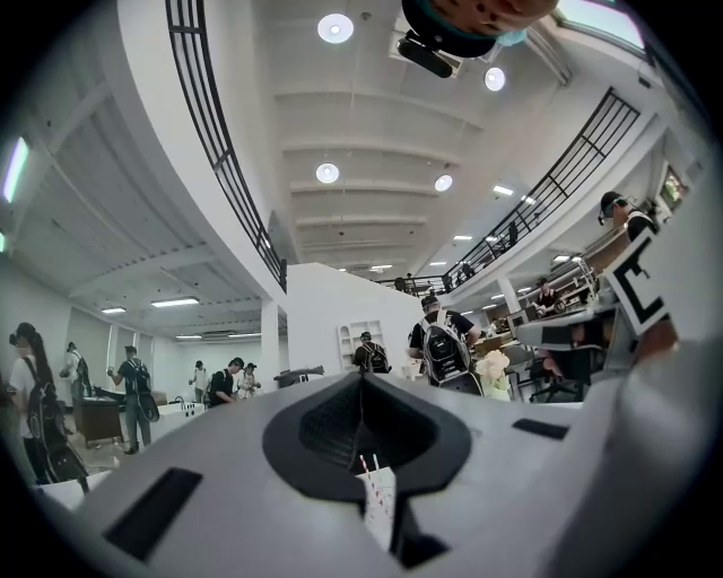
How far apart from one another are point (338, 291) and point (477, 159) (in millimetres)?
6511

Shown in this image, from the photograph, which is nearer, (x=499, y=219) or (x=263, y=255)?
(x=263, y=255)

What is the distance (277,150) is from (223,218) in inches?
141.09

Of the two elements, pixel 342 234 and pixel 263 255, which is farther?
pixel 342 234

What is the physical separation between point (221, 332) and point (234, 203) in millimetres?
5058

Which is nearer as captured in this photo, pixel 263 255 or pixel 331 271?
pixel 263 255

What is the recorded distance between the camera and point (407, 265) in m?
10.496

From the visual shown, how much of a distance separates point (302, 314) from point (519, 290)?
32.051ft

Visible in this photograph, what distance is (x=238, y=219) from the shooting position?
2.042 metres

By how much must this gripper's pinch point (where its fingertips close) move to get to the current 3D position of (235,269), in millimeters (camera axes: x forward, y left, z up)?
(1859, 1665, 304)

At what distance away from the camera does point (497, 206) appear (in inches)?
231.13

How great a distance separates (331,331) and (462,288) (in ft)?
16.362

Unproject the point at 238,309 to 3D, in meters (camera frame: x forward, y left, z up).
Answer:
(3.359, 2.732, -0.493)

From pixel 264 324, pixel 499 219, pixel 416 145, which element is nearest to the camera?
pixel 264 324

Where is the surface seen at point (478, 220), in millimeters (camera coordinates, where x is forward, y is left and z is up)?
(6711, -5486, 3141)

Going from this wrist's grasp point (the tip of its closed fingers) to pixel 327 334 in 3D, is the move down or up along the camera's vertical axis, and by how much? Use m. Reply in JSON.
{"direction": "down", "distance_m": 1.022}

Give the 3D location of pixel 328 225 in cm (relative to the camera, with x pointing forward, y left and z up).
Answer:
(684.6, 134.8, 264.3)

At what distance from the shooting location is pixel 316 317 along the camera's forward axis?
3952mm

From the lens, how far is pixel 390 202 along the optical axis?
641.4cm

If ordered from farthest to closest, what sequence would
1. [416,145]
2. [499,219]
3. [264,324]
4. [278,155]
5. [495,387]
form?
1. [499,219]
2. [416,145]
3. [278,155]
4. [264,324]
5. [495,387]

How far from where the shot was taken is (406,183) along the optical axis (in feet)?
18.529

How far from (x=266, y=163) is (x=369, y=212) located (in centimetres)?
453.5

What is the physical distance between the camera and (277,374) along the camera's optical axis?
2631 millimetres

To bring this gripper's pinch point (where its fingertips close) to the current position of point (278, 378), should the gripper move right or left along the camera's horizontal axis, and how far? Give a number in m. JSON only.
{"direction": "left", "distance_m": 1.207}

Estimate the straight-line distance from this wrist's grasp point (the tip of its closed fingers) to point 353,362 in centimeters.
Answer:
341.4

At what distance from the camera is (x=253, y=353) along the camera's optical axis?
17.393ft

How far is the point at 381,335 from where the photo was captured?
12.897ft
